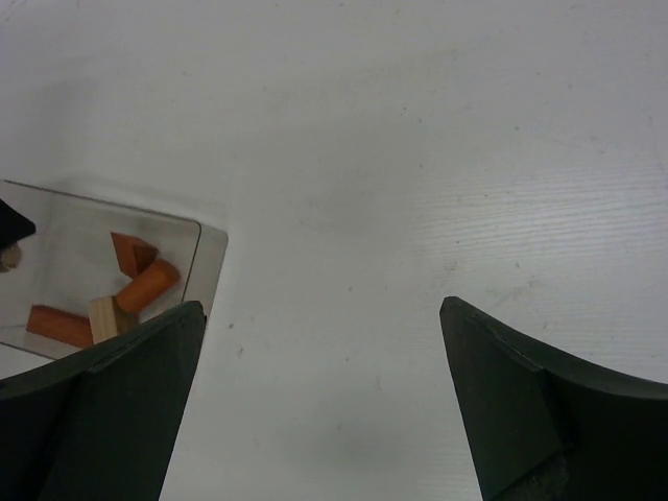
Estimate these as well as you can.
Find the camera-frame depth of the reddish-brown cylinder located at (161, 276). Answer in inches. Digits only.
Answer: 16.7
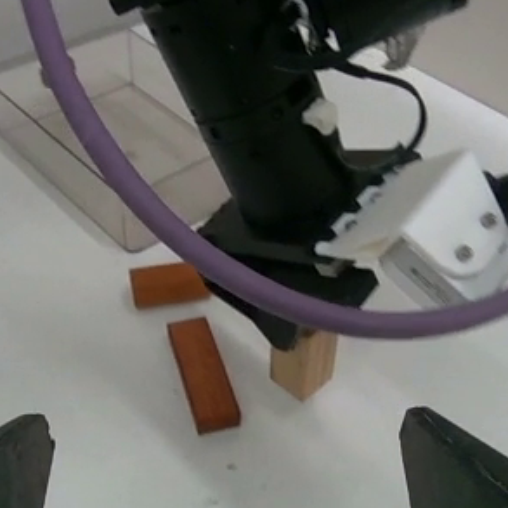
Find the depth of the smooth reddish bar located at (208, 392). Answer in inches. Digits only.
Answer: 17.7
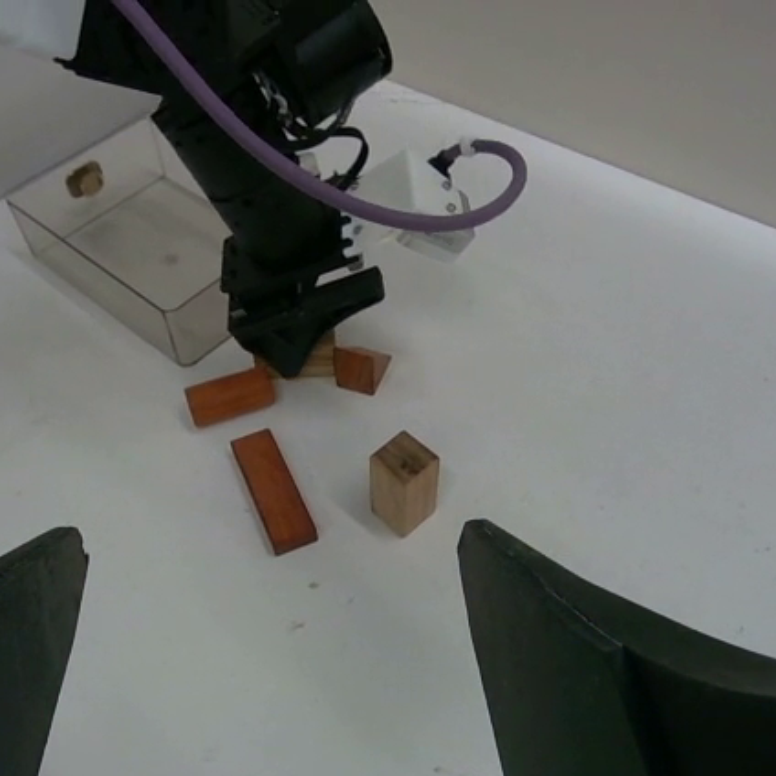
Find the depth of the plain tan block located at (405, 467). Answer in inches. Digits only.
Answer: 16.3
